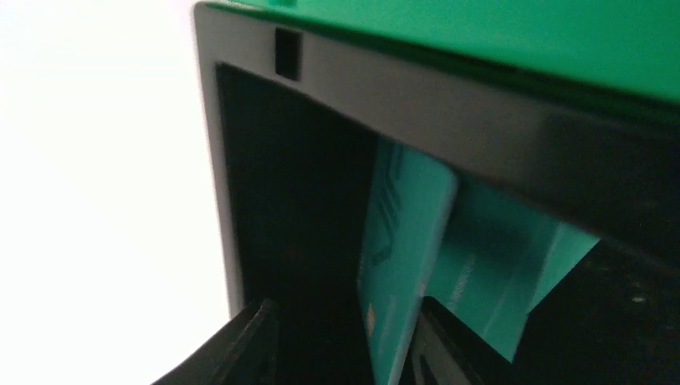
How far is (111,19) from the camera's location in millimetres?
189

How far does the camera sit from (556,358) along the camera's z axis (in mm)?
115

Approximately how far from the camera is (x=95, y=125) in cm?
20.6

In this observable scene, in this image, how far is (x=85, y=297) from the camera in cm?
25.1

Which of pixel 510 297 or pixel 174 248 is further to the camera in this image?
pixel 174 248

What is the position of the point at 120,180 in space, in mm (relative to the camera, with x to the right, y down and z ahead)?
(-149, -10, 230)

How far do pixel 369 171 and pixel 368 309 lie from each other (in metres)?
0.048

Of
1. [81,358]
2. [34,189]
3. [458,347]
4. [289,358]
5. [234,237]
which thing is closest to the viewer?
[458,347]

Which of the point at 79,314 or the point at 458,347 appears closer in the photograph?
the point at 458,347

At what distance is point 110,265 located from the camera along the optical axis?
253 millimetres

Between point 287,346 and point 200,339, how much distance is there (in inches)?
11.25

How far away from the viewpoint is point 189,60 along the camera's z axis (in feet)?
0.740

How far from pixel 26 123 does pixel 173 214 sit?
108mm

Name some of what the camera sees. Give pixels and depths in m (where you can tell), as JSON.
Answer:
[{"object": "teal credit card", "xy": [405, 241], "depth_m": 0.088}, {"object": "black bin", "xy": [257, 105], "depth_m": 0.078}, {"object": "green bin", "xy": [522, 41]}]

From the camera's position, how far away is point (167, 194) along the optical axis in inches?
10.19

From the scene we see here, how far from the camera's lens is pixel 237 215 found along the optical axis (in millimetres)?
88

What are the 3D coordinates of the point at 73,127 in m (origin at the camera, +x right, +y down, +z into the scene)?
(-0.157, -0.039, 0.199)

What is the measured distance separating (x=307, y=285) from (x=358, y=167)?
0.046 m
